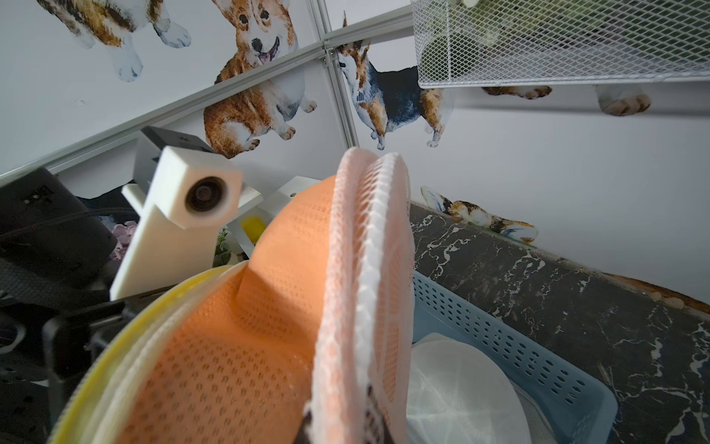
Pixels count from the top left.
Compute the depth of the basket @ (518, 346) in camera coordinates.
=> 0.342 m
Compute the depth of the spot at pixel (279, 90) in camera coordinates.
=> 0.659 m
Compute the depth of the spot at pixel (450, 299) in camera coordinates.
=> 0.411 m
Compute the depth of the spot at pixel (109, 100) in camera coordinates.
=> 0.483 m
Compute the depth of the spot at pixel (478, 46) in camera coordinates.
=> 0.318 m
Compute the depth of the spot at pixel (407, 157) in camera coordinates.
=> 0.705 m
